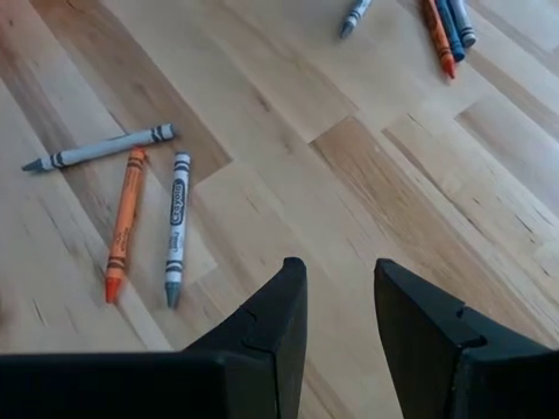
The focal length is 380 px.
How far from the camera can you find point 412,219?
0.722 feet

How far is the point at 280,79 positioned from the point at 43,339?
0.208 meters

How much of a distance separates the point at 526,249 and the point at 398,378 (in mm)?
176

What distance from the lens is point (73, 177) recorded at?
23.9 centimetres

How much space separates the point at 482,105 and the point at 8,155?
0.310 m

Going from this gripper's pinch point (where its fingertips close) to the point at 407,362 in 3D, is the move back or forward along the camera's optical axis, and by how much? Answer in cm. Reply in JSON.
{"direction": "back", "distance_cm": 3.0}

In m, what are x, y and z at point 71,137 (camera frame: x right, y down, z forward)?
(-0.131, -0.046, 0.249)

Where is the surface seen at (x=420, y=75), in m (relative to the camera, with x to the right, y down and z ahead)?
(0.101, -0.095, 0.258)

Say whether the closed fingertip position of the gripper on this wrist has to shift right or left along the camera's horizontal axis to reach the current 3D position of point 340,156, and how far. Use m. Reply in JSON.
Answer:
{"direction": "right", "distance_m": 0.020}

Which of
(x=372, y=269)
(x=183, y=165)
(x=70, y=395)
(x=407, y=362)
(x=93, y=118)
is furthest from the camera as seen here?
(x=93, y=118)

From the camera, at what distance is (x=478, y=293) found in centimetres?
20.3

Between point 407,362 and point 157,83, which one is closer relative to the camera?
point 407,362

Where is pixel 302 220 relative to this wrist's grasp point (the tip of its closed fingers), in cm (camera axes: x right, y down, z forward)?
(-0.6, -1.2, 11.5)

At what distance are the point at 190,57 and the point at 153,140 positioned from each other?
0.236 ft

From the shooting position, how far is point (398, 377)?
83 mm

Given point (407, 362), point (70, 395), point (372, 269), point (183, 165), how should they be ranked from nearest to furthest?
1. point (70, 395)
2. point (407, 362)
3. point (372, 269)
4. point (183, 165)

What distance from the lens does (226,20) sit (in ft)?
0.924

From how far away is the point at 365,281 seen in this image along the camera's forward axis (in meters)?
0.208

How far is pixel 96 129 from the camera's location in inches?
9.86

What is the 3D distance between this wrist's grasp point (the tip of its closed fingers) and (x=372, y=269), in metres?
0.109

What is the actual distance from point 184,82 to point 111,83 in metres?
0.049

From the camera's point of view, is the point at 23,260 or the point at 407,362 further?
the point at 23,260

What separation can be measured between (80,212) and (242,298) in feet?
0.360

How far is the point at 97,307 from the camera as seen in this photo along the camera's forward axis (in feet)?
0.687

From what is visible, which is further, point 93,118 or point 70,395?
point 93,118

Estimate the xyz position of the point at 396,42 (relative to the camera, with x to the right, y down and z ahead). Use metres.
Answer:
(0.087, -0.123, 0.270)

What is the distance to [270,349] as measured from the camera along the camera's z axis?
57mm
